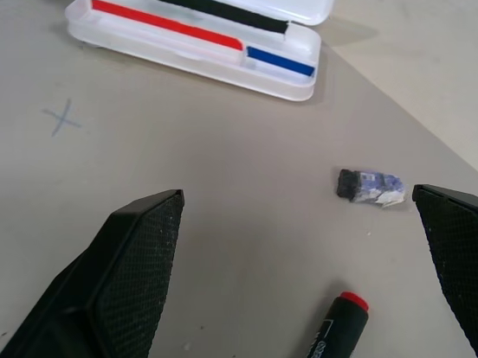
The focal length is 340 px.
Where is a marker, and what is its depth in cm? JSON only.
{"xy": [341, 329], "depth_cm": 16.4}
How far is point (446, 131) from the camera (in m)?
0.288
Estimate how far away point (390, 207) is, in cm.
22.8
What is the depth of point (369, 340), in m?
0.173
